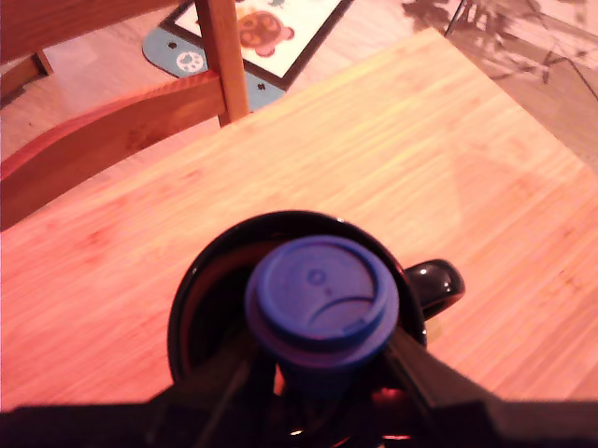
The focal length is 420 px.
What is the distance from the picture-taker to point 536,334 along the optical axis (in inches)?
9.59

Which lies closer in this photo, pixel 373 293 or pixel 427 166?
pixel 373 293

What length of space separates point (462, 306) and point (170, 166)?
7.70 inches

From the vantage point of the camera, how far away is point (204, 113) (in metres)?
0.474

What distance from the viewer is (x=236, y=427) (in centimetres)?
8.3

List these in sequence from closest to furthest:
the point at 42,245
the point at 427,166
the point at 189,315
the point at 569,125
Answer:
1. the point at 189,315
2. the point at 42,245
3. the point at 427,166
4. the point at 569,125

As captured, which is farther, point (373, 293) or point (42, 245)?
point (42, 245)

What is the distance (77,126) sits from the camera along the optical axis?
389 millimetres

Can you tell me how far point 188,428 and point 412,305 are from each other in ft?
0.315

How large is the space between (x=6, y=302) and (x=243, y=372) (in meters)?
0.190

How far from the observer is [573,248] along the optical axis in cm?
27.1

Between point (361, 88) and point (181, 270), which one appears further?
point (361, 88)

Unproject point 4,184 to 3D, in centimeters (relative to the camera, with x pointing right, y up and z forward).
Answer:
(-26.0, 3.8, 37.0)

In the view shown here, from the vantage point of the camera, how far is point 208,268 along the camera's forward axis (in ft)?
0.471

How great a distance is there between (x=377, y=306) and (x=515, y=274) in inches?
8.00

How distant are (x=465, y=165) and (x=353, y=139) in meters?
0.079

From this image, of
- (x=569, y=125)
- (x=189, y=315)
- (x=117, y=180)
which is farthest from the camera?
(x=569, y=125)

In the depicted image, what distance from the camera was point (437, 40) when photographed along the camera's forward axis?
34.4 centimetres

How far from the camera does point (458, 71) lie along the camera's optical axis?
0.331 m

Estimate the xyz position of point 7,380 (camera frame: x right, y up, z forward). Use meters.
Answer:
(-0.141, -0.074, 0.202)

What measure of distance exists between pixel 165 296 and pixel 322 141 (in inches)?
5.61

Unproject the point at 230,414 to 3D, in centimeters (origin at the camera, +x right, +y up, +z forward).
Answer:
(-1.3, -3.5, 7.9)

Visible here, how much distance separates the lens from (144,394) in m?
0.207
